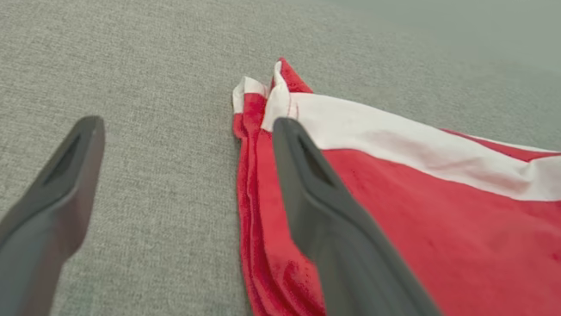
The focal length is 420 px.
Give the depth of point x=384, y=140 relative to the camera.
About 23.3cm from the camera.
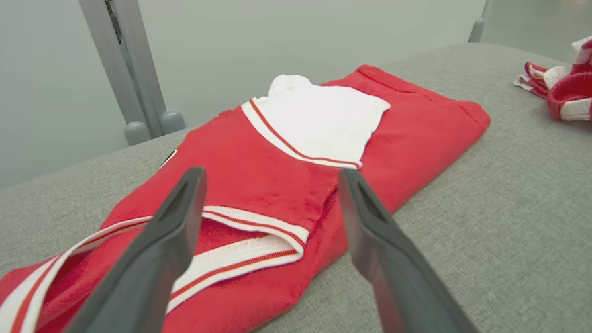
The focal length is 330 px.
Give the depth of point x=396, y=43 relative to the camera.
About 85.5cm from the camera.
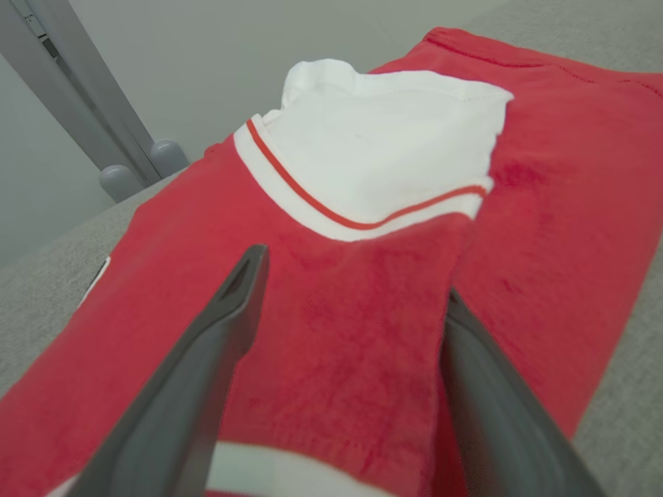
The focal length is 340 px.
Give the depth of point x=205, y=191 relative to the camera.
About 14.9cm from the camera.
